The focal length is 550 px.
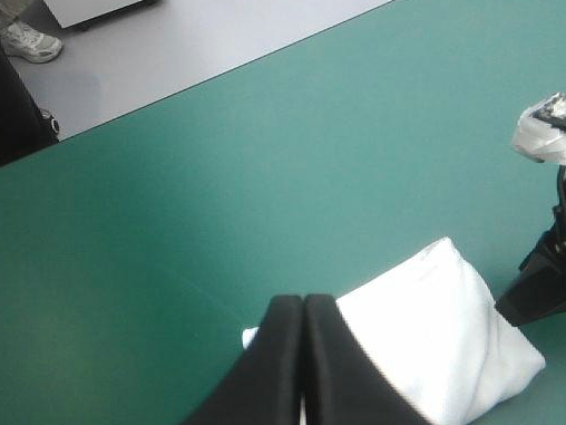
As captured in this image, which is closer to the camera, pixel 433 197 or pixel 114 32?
pixel 433 197

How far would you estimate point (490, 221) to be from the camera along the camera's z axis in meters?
0.526

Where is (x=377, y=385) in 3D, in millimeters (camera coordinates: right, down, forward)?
(14, 25, 82)

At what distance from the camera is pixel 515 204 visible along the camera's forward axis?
0.530 m

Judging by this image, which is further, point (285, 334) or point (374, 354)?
point (374, 354)

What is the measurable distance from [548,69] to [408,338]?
1.136 ft

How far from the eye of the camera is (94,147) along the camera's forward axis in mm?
661

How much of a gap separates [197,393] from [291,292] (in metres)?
0.121

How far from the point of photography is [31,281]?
23.08 inches

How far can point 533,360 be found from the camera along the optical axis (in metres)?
0.458

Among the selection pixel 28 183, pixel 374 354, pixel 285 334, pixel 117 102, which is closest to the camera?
pixel 285 334

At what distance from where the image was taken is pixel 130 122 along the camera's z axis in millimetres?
671

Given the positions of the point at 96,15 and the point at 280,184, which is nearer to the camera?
the point at 280,184

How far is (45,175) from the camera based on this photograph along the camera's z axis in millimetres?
652

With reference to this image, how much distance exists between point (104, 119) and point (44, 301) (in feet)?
4.516

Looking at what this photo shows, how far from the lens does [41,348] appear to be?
54.8 centimetres

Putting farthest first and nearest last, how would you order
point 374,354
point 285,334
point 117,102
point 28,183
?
point 117,102
point 28,183
point 374,354
point 285,334

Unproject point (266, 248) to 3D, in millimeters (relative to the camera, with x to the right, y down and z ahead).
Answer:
(-16, 36, 556)

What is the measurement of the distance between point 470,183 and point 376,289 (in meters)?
0.150

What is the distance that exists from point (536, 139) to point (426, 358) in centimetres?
21.4

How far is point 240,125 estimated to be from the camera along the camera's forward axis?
63.9 cm

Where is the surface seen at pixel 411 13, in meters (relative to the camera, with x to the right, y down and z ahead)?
(0.161, -0.248, 0.676)

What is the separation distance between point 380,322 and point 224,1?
1.788 meters
